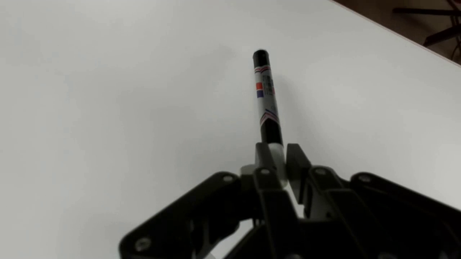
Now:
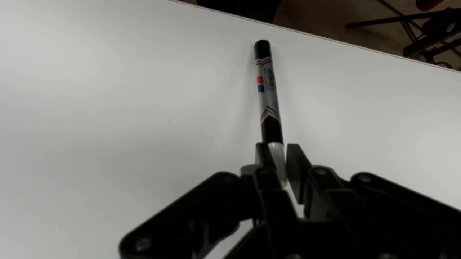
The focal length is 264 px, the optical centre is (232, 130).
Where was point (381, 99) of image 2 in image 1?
[370, 69]
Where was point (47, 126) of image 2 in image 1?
[88, 31]
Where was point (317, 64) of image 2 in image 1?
[321, 26]
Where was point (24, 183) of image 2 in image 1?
[64, 74]
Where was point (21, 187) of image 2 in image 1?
[62, 76]
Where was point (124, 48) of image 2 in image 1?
out of view
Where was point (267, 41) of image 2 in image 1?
moved
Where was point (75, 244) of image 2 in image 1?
[94, 130]
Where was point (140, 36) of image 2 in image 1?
out of view
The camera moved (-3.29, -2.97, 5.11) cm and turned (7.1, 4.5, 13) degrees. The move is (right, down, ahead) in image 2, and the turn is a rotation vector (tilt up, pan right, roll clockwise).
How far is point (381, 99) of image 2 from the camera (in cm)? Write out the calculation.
Same point in image 1: (370, 69)
Lens distortion: small
Without the rotation = (370, 69) rotated by (-7.1, -4.5, -13) degrees = (329, 79)
Parallax in x = 329 - 381 = -52 px
Pixels from centre = 329 - 232 = 97 px
Depth = (focal length * move right - pixels from centre * move ahead) / parallax = (264 * (-3.29) - 97 * 5.11) / (-52) = (-868.56 - 495.67) / (-52) = -1364.23 / (-52) = 26.2 cm
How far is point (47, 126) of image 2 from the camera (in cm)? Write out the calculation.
Same point in image 1: (88, 31)
Lens distortion: small
Without the rotation = (88, 31) rotated by (-7.1, -4.5, -13) degrees = (49, 100)
Parallax in y = 100 - 126 = -26 px
Pixels from centre = 100 - 130 = -30 px
Depth = (focal length * move down - pixels from centre * move ahead) / parallax = (264 * (-2.97) - (-30) * 5.11) / (-26) = (-784.08 - (-153.3)) / (-26) = -630.78 / (-26) = 24.3 cm
